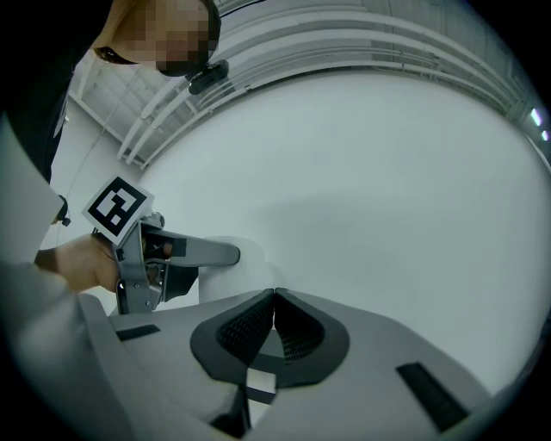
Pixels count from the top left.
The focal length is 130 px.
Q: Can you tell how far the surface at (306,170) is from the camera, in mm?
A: about 292 millimetres
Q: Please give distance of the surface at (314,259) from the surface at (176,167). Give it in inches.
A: about 38.2 inches
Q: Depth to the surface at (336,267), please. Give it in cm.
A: about 18.8 centimetres
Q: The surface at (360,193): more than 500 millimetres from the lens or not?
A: no
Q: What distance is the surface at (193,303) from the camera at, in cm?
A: about 24.5 centimetres
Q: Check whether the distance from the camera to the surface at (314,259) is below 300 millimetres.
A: yes
